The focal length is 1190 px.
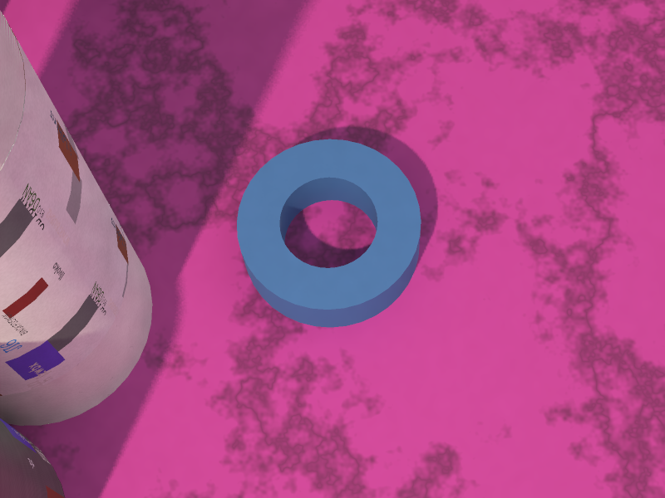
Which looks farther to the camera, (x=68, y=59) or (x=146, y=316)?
(x=68, y=59)

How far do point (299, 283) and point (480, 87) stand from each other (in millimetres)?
103

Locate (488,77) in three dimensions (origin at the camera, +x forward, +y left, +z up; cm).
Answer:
(42.7, -5.6, 6.1)

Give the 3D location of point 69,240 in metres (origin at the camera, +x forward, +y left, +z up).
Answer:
(0.304, 0.067, 0.002)

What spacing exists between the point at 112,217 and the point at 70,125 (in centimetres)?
9.0

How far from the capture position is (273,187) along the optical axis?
39.4cm

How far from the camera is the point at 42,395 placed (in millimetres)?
360

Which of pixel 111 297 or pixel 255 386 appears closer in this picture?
pixel 111 297

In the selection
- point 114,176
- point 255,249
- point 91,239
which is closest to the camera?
point 91,239

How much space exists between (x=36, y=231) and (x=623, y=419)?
198 mm

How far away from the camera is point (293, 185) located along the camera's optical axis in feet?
1.293

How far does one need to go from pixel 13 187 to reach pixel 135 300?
116 mm

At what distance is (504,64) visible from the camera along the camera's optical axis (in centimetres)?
42.9

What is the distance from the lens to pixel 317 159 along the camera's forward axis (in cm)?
39.7

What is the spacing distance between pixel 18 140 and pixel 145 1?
0.650 feet

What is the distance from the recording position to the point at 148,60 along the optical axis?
0.436m

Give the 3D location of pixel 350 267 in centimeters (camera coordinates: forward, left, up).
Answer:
(38.3, -0.6, -0.6)

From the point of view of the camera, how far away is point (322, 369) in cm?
39.1

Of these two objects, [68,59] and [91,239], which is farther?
[68,59]

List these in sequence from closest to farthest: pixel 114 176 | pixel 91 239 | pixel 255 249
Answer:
1. pixel 91 239
2. pixel 255 249
3. pixel 114 176

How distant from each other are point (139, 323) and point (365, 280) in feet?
0.243

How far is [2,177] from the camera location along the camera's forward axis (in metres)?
0.257

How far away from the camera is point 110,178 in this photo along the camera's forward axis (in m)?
0.419
